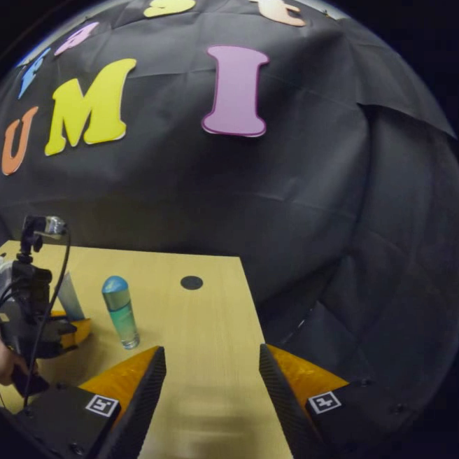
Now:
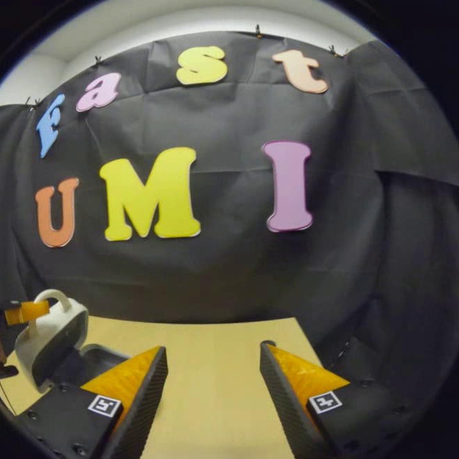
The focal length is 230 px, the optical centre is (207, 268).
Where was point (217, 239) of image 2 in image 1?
[141, 141]
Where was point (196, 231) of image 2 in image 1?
[121, 134]
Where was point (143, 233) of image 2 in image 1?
[74, 142]
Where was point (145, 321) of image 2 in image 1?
[66, 241]
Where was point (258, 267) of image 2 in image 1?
[184, 178]
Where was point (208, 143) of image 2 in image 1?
[154, 54]
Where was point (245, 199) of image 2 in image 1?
[177, 97]
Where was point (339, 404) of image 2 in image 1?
on the gripper
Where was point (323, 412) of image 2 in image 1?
on the gripper
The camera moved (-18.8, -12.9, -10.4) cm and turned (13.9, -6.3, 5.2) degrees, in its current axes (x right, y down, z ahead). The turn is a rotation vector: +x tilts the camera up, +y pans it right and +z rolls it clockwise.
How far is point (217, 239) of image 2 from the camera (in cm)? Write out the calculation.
Match in image 1: (141, 141)
Lens distortion: too large to triangulate
Depth by eye: about 74.5 cm
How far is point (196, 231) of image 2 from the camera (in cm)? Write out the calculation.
Match in image 1: (121, 134)
Lens distortion: too large to triangulate
Depth by eye: about 75.5 cm
